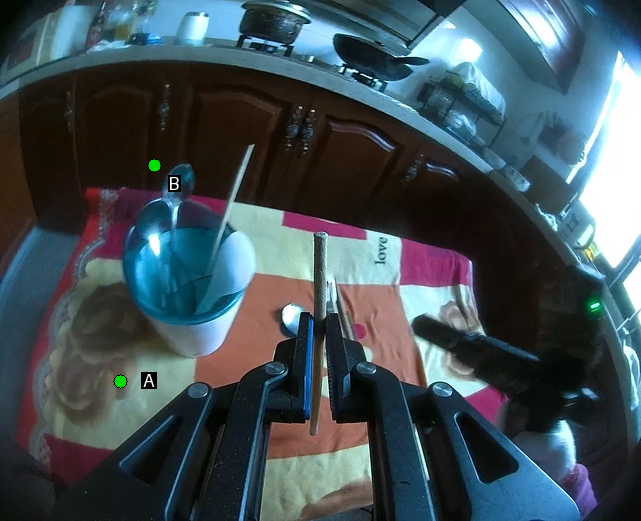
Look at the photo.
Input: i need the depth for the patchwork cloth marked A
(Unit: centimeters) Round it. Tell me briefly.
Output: Close to 19 cm.
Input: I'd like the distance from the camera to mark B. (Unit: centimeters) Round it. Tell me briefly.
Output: Approximately 63 cm.
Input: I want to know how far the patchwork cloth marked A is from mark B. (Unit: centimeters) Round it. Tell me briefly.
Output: About 70 cm.
